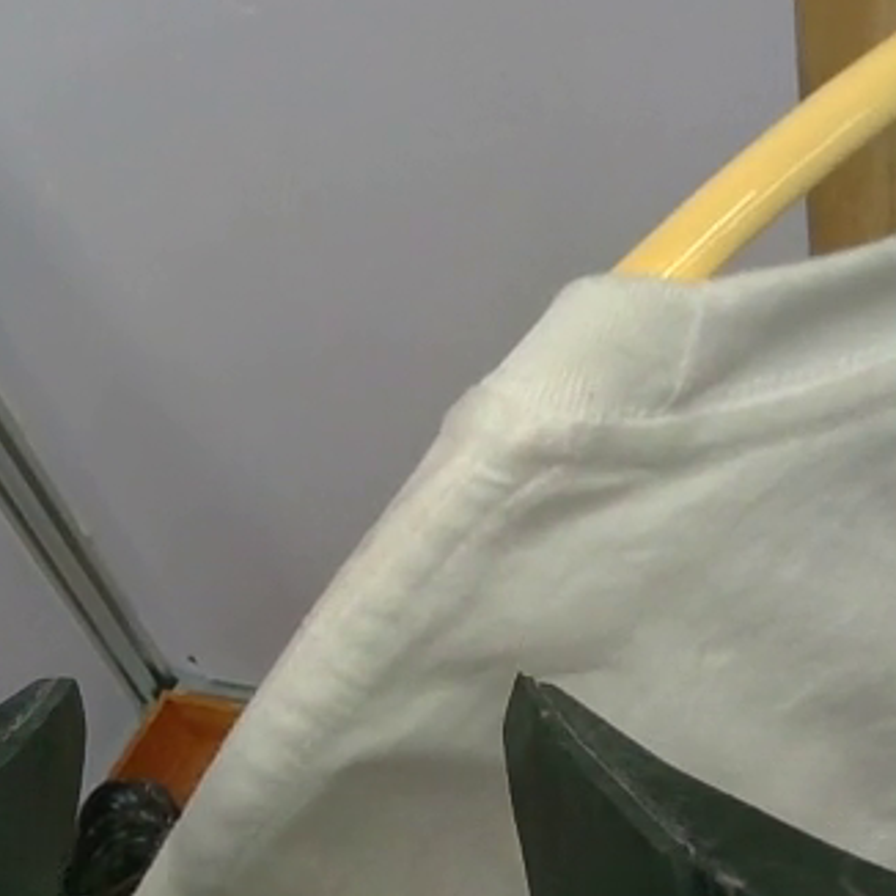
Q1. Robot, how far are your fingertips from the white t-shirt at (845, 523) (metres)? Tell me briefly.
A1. roughly 0.085 m

